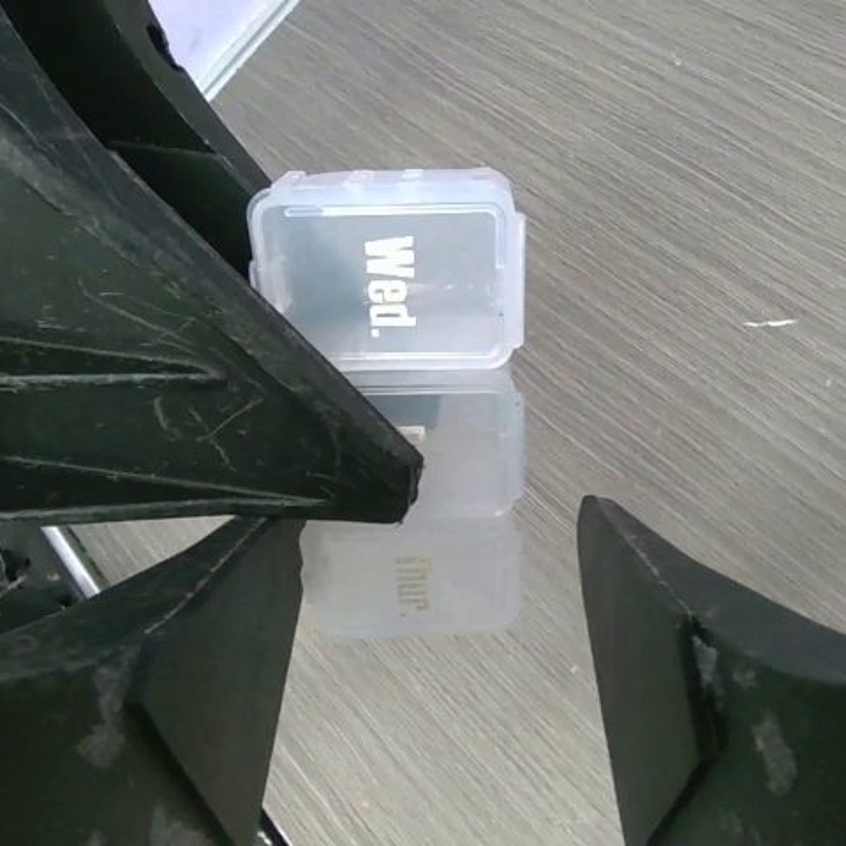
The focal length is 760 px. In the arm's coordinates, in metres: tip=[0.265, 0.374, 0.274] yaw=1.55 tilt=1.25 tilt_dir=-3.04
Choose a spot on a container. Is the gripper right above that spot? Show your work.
Container: at (388, 268)
Spot straight below the gripper: (436, 511)
Gap right in the image ≈ 0.011 m (as if seen from straight overhead; perspective puts the point's pixel left of the landing spot)
Gap up in the image ≈ 0.023 m
Image right, in the arm's axes = (cos(yaw), sin(yaw)) = (cos(1.55), sin(1.55)) = (0.021, 1.000)
Image up, in the arm's axes = (-sin(yaw), cos(yaw)) = (-1.000, 0.021)
Move = gap right × image right + gap up × image up = 0.011 × (0.021, 1.000) + 0.023 × (-1.000, 0.021) = (-0.023, 0.011) m
Goal = tip + move = (0.265, 0.374) + (-0.023, 0.011) = (0.242, 0.385) m
Length of the move = √((-0.023)² + 0.011²) = 0.025 m
Lined up (within 0.02 m)? 0.025 ≥ 0.02, so no
